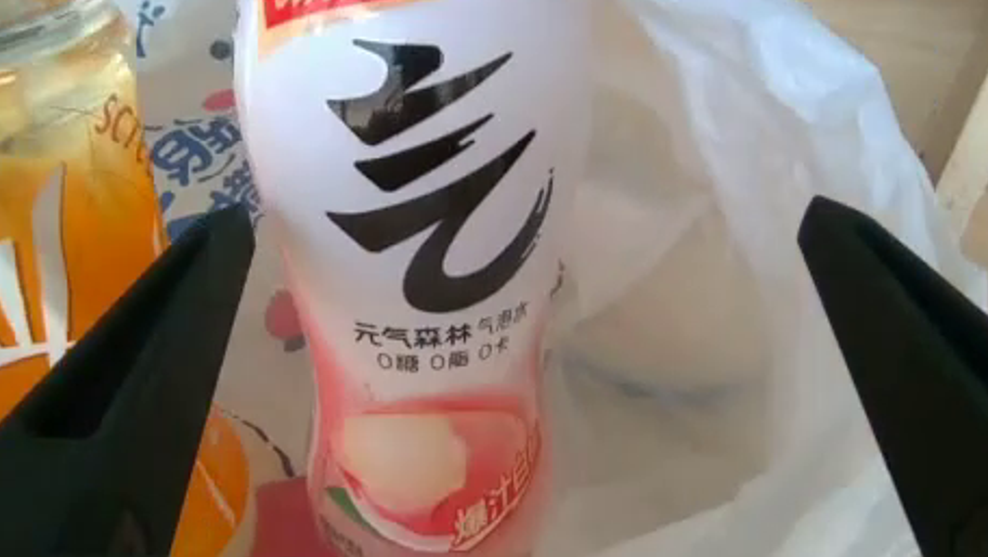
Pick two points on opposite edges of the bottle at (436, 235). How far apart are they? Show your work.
True size ≈ 5.4 cm
Opposite edges: (278, 235), (564, 235)
Size in pixels = 564 − 278 = 286 px
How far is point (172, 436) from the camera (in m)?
0.087
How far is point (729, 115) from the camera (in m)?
0.178
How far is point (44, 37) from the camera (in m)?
0.098
